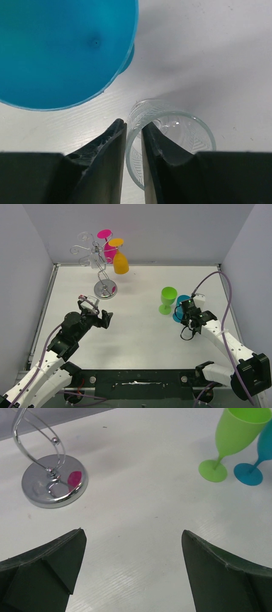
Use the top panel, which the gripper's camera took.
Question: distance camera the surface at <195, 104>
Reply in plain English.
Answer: Roughly 24.4 cm from the viewpoint.

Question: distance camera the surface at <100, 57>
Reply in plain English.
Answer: Roughly 15.6 cm from the viewpoint.

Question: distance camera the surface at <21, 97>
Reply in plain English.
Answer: Roughly 8.3 cm from the viewpoint.

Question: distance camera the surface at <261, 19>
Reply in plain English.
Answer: Roughly 22.5 cm from the viewpoint.

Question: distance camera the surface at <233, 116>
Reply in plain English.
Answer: Roughly 24.8 cm from the viewpoint.

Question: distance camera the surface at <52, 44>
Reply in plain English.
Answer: Roughly 13.8 cm from the viewpoint.

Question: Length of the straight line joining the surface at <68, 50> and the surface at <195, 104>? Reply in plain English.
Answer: Best guess: 17.0 cm.

